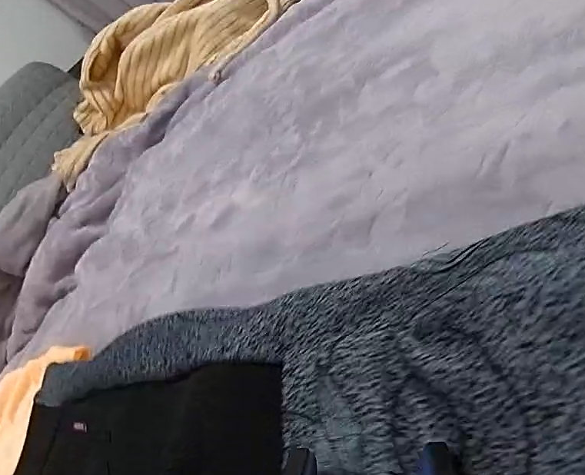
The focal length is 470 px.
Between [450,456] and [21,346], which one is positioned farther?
[21,346]

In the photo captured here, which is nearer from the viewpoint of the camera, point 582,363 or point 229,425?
point 582,363

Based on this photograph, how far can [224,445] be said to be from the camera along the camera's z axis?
153mm

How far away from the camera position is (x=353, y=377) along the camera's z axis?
0.445ft

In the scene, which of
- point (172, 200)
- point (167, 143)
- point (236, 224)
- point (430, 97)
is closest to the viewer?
point (430, 97)

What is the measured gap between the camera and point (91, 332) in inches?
15.91

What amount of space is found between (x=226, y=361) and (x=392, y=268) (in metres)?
0.07

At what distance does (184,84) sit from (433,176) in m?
0.63

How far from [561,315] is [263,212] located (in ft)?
0.66

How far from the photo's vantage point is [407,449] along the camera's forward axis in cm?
11.0

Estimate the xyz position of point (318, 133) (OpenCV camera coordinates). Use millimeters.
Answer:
(15, -66, 294)

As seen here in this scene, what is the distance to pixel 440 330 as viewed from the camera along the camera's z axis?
0.13 m

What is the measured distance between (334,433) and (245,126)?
12.55 inches

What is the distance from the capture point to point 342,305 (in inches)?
6.25

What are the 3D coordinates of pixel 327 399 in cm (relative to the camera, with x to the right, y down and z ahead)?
(1.0, 4.9, 13.7)

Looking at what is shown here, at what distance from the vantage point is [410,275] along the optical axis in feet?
0.50

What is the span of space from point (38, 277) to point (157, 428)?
541 millimetres

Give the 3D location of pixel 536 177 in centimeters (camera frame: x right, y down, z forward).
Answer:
(8.3, -2.4, 15.0)

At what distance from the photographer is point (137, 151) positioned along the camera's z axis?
2.321 feet

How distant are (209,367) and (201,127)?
366mm

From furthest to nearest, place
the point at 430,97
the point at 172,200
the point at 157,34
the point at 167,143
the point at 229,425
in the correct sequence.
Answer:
the point at 157,34, the point at 167,143, the point at 172,200, the point at 430,97, the point at 229,425

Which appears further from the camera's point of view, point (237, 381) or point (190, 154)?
point (190, 154)

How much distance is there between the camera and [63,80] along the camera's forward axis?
167.5cm
